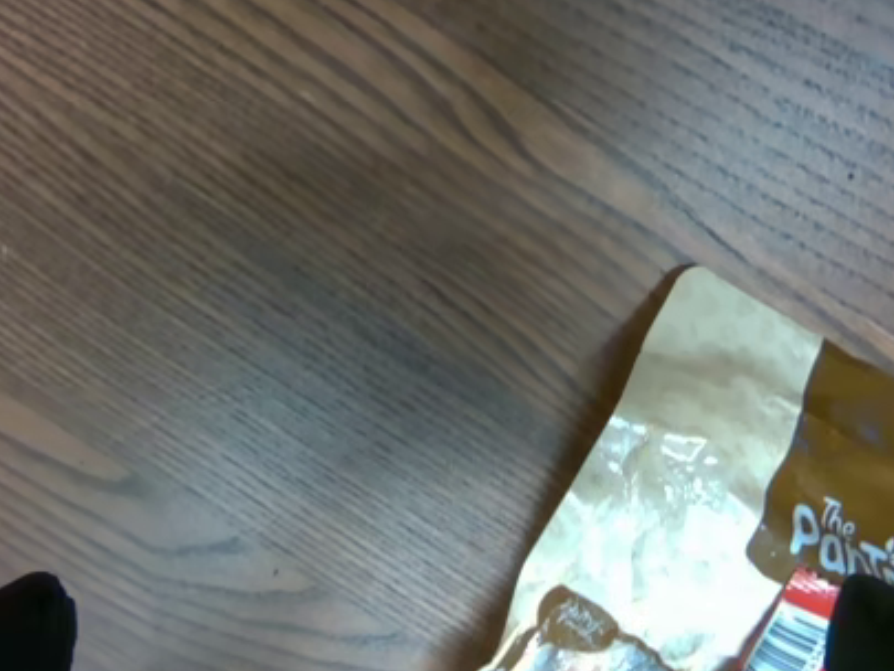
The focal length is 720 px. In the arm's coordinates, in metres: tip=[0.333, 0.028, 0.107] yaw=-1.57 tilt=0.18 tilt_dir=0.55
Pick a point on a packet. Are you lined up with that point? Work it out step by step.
Packet: at (778, 462)
Spot straight below the gripper: (476, 362)
Gap right in the image ≈ 0.080 m
Gap up in the image ≈ -0.019 m
Image right, in the arm's axes = (cos(yaw), sin(yaw)) = (cos(-1.57), sin(-1.57)) = (0.001, -1.000)
Image up, in the arm's axes = (-sin(yaw), cos(yaw)) = (1.000, 0.001)
Move = gap right * image right + gap up * image up = 0.080 * (0.001, -1.000) + (-0.019) * (1.000, 0.001) = (-0.019, -0.080) m
New position = tip + move = (0.333, 0.028) + (-0.019, -0.080) = (0.314, -0.052) m
Length of the move = sqrt((-0.019)^2 + (-0.080)^2) = 0.082 m
Lined up (within 0.02 m)? 0.082 >= 0.02, so no
